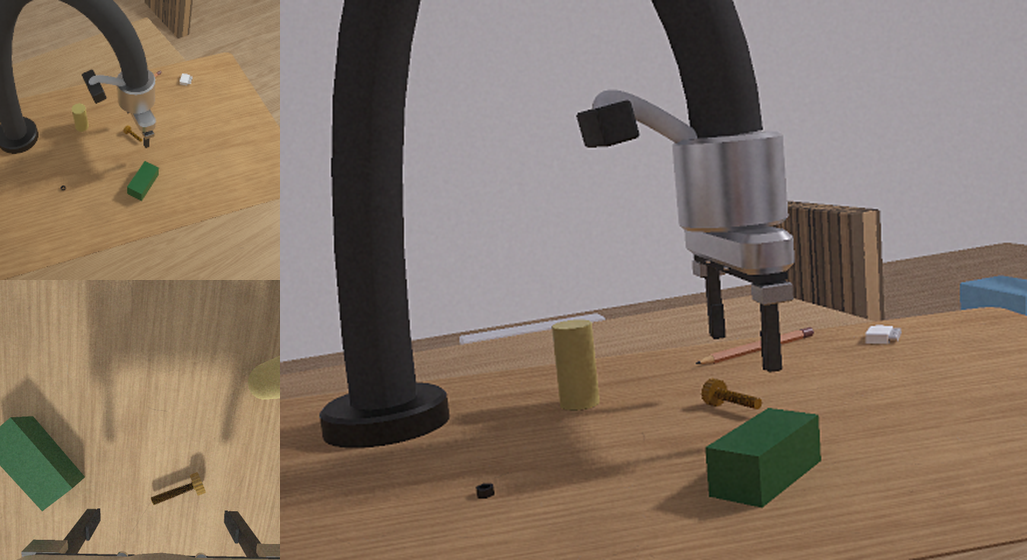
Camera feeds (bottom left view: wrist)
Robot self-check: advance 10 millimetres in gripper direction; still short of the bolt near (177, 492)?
Yes

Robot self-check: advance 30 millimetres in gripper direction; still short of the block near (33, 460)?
No

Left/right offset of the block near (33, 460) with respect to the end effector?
Close to 10.0 centimetres left.

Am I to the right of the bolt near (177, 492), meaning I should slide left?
No

